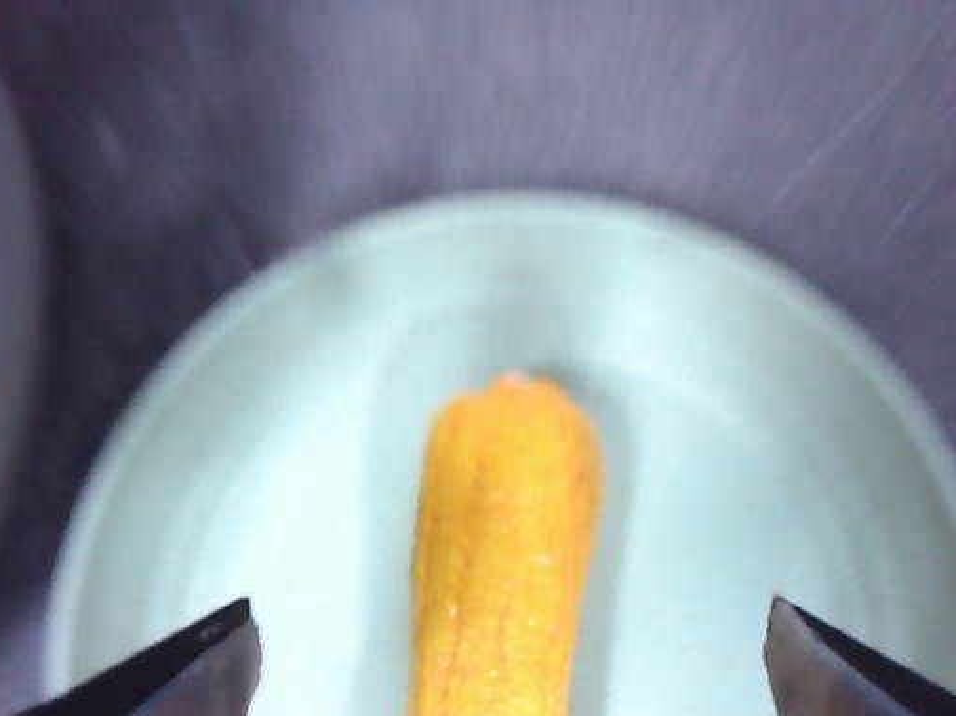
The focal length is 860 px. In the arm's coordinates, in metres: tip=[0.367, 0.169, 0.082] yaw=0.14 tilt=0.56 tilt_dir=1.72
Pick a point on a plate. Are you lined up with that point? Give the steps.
Plate: pixel (785, 381)
Going straight down, the gripper lands at: (511, 620)
Gap right in the picture ≈ 0.063 m
Gap up in the picture ≈ 0.056 m
Picture right, in the arm's axes = (cos(yaw), sin(yaw)) = (cos(0.14), sin(0.14)) = (0.990, 0.140)
Picture up, in the arm's axes = (-sin(yaw), cos(yaw)) = (-0.140, 0.990)
Move = gap right × picture right + gap up × picture up = 0.063 × (0.990, 0.140) + 0.056 × (-0.140, 0.990) = (0.055, 0.064) m
Goal = tip + move = (0.367, 0.169) + (0.055, 0.064) = (0.422, 0.233) m
Distance to move = √(0.055² + 0.064²) = 0.084 m
Lined up (within 0.02 m)? 0.084 ≥ 0.02, so no
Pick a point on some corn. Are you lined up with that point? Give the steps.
Corn: pixel (501, 627)
Going straight down, the gripper lands at: (511, 620)
Gap right in the picture ≈ -0.001 m
Gap up in the picture ≈ -0.002 m
Picture right, in the arm's axes = (cos(yaw), sin(yaw)) = (cos(0.14), sin(0.14)) = (0.990, 0.140)
Picture up, in the arm's axes = (-sin(yaw), cos(yaw)) = (-0.140, 0.990)
Move = gap right × picture right + gap up × picture up = -0.001 × (0.990, 0.140) + (-0.002) × (-0.140, 0.990) = (-0.001, -0.002) m
Goal = tip + move = (0.367, 0.169) + (-0.001, -0.002) = (0.366, 0.167) m
Distance to move = √((-0.001)² + (-0.002)²) = 0.002 m
Lined up (within 0.02 m)? 0.002 < 0.02, so yes
